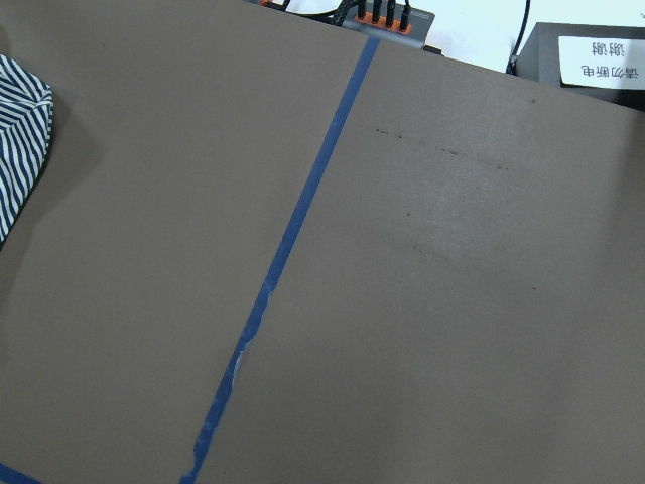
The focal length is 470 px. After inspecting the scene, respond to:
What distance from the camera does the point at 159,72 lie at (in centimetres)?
39.0

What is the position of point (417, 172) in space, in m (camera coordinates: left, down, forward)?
(-0.071, -0.051, 0.354)

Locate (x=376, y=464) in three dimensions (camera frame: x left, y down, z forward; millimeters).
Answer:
(-34, 146, 305)

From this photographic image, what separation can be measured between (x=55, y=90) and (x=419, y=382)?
376mm

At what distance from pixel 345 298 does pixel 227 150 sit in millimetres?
149

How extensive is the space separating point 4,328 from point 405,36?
432 mm

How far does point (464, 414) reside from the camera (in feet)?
1.016

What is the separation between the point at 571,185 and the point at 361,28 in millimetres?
256

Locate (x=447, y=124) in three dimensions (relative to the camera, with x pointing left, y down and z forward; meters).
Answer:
(-0.097, -0.090, 0.363)

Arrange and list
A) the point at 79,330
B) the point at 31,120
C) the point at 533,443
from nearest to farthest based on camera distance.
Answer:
the point at 533,443 → the point at 79,330 → the point at 31,120

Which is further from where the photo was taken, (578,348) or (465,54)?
(465,54)

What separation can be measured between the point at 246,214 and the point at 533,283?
0.214 m

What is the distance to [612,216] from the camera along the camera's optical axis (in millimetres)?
337

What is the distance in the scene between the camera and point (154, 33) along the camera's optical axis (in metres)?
0.400

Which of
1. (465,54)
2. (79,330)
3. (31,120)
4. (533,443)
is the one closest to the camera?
(533,443)

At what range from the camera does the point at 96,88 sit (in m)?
0.391

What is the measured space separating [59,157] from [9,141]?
37mm

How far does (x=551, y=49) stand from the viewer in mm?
408

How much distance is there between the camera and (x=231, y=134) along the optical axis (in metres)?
0.371

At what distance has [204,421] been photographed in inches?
12.49

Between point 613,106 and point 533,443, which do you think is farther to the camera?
point 613,106

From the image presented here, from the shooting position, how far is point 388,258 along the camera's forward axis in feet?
1.112
